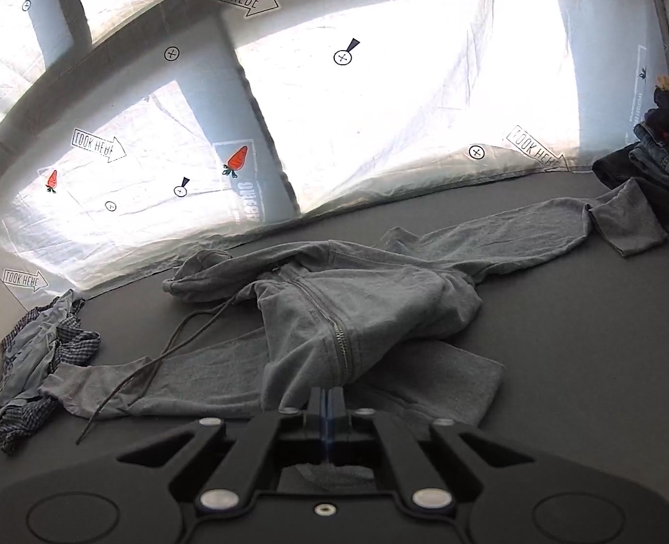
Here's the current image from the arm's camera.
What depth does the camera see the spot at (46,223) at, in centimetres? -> 72
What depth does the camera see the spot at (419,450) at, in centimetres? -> 7
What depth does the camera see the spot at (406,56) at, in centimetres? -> 53
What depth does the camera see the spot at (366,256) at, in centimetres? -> 43
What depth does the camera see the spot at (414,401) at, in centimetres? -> 26
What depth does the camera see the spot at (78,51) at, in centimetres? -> 48
